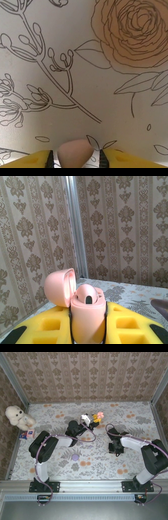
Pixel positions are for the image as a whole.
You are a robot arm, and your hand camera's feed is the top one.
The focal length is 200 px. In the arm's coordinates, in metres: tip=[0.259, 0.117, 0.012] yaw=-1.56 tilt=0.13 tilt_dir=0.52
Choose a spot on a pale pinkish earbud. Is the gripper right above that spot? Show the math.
Pale pinkish earbud: at (74, 156)
Going straight down, the gripper lands at: (77, 158)
Offset right in the picture ≈ -0.001 m
Offset up in the picture ≈ 0.004 m
Picture right, in the arm's axes = (cos(yaw), sin(yaw)) = (cos(-1.56), sin(-1.56)) = (0.011, -1.000)
Picture up, in the arm's axes = (-sin(yaw), cos(yaw)) = (1.000, 0.011)
Move = offset right · picture right + offset up · picture up = -0.001 · (0.011, -1.000) + 0.004 · (1.000, 0.011) = (0.004, 0.001) m
Goal = tip + move = (0.259, 0.117) + (0.004, 0.001) = (0.263, 0.118) m
Length of the move = √(0.004² + 0.001²) = 0.004 m
Lined up (within 0.02 m)? 0.004 < 0.02, so yes
